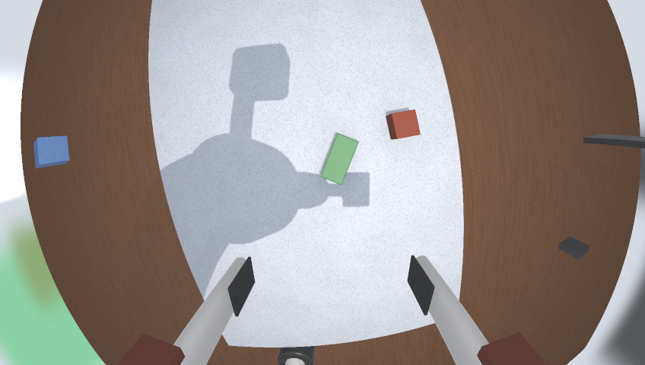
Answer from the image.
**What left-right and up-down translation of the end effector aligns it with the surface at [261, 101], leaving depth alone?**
left 0.117 metres and up 0.149 metres

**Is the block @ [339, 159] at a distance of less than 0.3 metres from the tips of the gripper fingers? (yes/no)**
yes

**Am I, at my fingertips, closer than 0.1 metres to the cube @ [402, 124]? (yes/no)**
no

